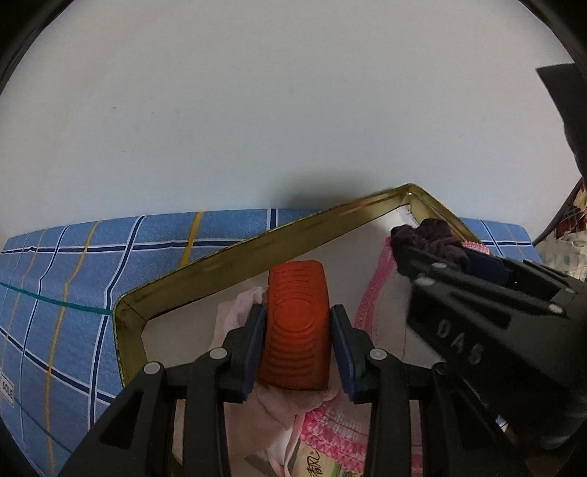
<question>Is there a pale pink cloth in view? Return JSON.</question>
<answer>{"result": true}</answer>
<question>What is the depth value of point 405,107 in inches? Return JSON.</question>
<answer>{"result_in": 5.9}</answer>
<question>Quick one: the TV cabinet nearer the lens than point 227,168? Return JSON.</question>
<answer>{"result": null}</answer>
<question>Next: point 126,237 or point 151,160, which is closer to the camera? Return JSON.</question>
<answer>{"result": "point 151,160"}</answer>
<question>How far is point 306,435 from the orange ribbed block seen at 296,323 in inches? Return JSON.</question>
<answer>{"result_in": 2.6}</answer>
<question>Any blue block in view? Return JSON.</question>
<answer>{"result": false}</answer>
